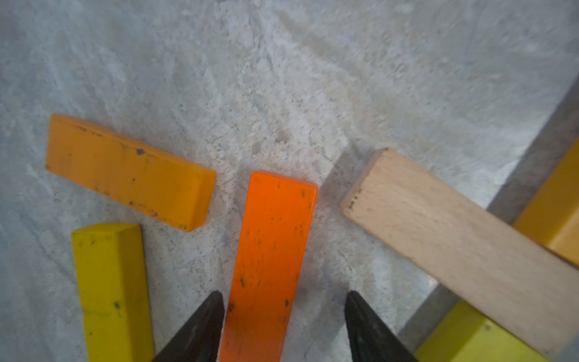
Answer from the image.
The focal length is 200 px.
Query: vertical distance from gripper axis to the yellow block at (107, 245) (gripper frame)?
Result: Around 1.7 cm up, I think.
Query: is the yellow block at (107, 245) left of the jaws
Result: Yes.
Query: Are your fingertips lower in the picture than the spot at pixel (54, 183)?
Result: Yes.
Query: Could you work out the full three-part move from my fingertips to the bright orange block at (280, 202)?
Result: 0.2 cm to the left, 4.4 cm up and 0.9 cm forward from the fingertips.
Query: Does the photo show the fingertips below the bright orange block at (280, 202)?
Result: Yes.
